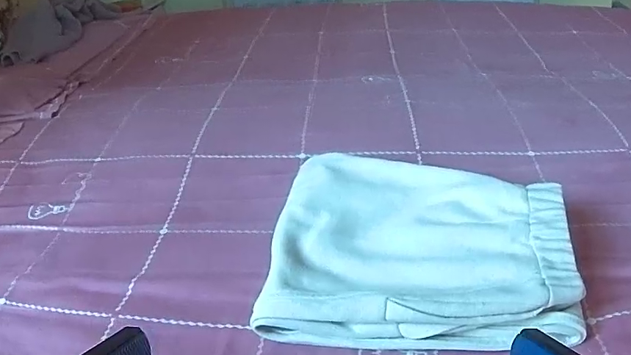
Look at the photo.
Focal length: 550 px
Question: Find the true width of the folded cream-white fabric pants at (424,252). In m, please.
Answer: That'd be about 0.294 meters.

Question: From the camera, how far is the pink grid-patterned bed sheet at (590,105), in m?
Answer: 0.816 meters or so.

